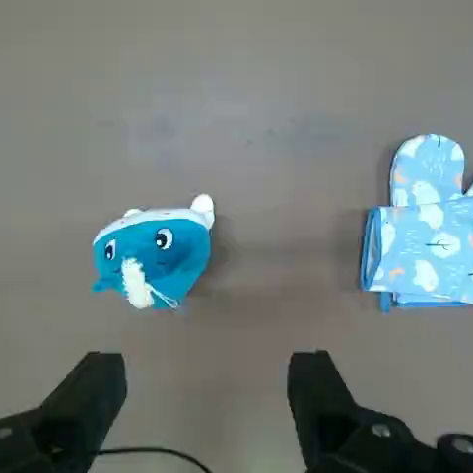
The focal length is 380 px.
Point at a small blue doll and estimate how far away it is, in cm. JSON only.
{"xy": [153, 259], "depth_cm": 40.2}
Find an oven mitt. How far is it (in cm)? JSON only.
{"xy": [439, 237], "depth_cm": 55.2}
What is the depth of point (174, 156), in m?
0.57
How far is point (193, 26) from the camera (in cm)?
53.7
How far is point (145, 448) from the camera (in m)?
0.65
